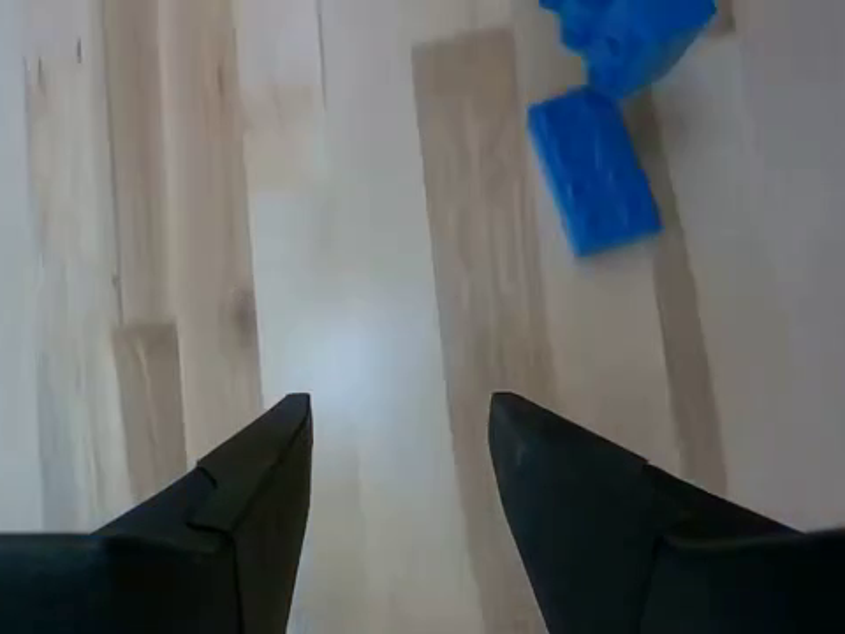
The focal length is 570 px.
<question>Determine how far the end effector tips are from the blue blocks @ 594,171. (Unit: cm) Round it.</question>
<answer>The gap is 17 cm.</answer>
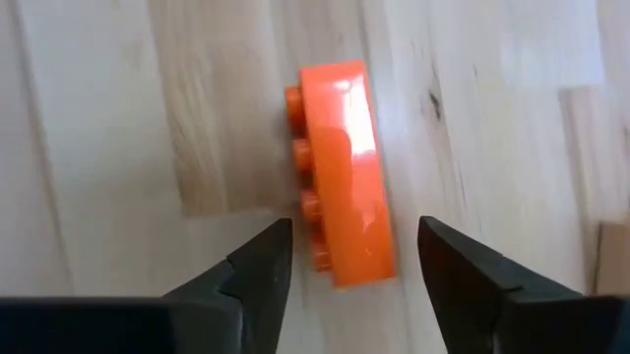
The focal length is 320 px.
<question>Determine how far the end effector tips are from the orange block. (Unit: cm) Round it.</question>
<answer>The gap is 3 cm.</answer>
